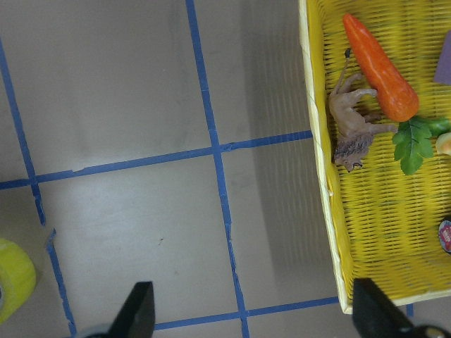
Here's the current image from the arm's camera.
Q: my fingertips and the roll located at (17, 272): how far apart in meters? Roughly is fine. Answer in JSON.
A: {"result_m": 0.40}
